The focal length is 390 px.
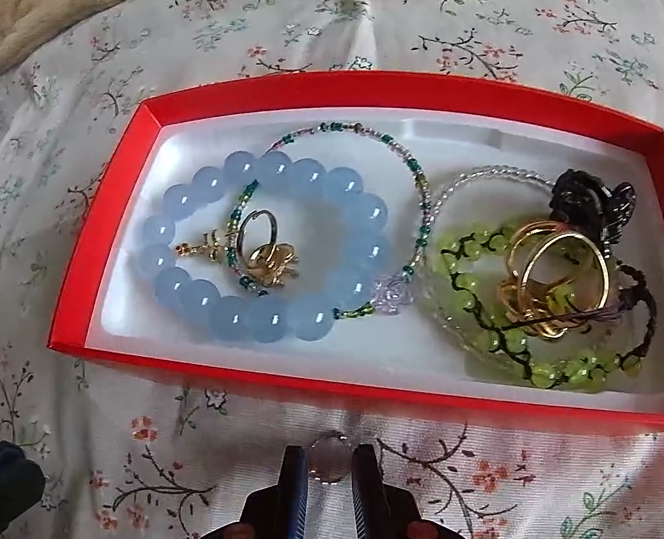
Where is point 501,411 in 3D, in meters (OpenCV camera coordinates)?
(0.036, 0.029, 0.075)

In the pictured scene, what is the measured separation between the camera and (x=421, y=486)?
0.117m

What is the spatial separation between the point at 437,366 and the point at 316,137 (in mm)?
83

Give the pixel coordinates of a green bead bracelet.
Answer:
(572,370)

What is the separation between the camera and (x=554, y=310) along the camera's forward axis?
93 millimetres

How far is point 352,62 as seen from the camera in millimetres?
197

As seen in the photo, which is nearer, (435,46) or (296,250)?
(296,250)

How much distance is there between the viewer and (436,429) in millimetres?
126

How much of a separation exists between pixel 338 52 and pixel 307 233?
143mm

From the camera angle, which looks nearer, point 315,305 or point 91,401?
point 315,305

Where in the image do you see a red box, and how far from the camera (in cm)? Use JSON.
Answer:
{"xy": [393, 82], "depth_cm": 11.7}

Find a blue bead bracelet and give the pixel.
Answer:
[226,316]

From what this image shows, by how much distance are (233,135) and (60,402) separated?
14.7 cm

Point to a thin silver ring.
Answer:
(335,435)

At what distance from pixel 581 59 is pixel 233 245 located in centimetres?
23.0

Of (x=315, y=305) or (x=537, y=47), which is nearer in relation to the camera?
(x=315, y=305)

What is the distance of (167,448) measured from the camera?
0.136 meters

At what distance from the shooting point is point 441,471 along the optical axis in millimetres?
118

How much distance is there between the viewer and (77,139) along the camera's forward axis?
235mm

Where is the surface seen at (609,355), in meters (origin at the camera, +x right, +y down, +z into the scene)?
(0.075, 0.019, 0.086)

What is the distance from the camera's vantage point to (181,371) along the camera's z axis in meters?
0.089
